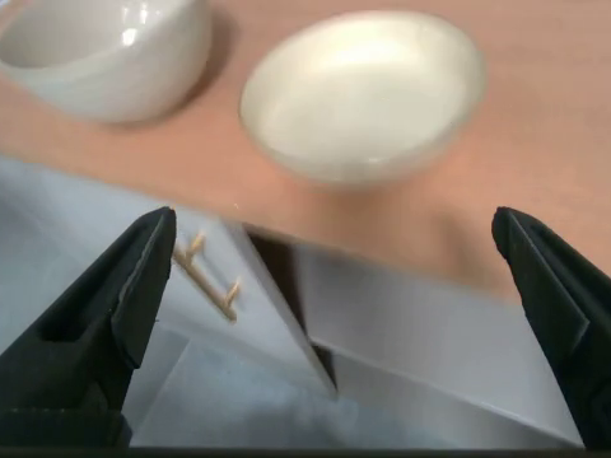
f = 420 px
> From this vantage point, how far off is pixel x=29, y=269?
About 25.5in
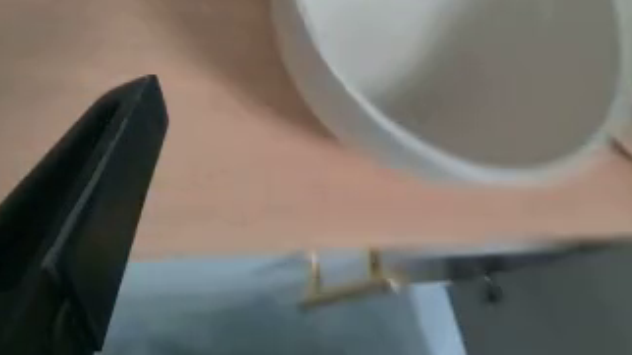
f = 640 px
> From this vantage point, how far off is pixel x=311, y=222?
About 9.2in
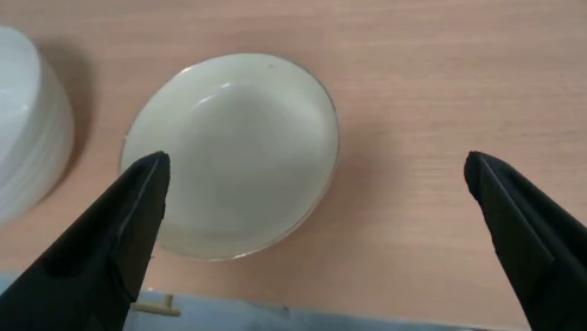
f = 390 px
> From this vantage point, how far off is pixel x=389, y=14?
About 10.8in
